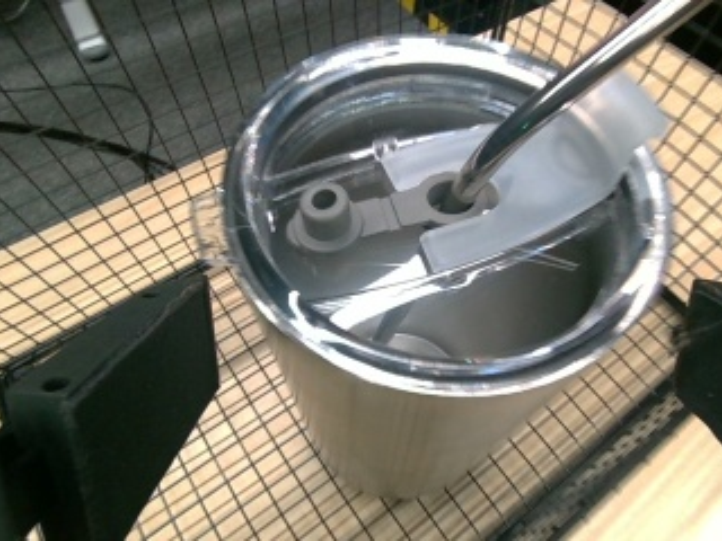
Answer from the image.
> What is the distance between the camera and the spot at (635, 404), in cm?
Its depth is about 23.5 cm.
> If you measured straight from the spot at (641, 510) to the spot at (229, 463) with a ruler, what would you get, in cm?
Straight line: 19.3 cm.
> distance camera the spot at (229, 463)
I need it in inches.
Depth: 9.2 in.
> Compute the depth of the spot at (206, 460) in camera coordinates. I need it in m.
That's 0.234 m.
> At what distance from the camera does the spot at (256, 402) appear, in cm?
I'd say 24.8 cm.
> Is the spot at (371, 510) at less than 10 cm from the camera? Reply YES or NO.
NO.
